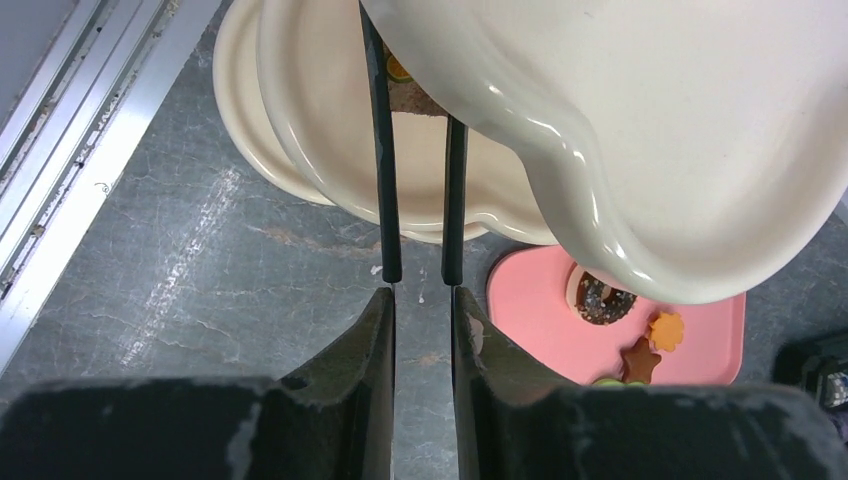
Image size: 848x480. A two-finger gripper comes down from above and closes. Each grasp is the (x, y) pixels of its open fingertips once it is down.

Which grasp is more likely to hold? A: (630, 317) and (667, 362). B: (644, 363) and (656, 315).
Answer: A

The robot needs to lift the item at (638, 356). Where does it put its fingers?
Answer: [[629, 378], [671, 303]]

